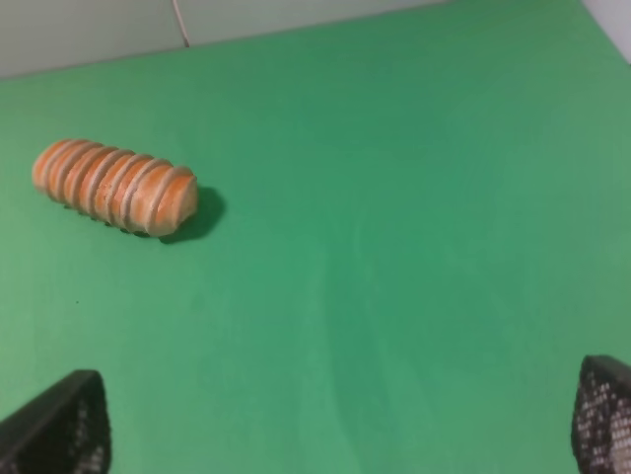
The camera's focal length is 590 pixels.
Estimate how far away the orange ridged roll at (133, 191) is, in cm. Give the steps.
Actual size ≈ 13.8 cm
Endpoints: (36, 161), (196, 211)
Apparent size = √((196 - 36)² + (211 - 161)²) = 168 px
Distance = focal length × actual size / apparent size = 590 × 13.8 / 168 = 48.5 cm
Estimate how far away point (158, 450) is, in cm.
35.6
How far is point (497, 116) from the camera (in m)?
0.52
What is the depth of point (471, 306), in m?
0.40
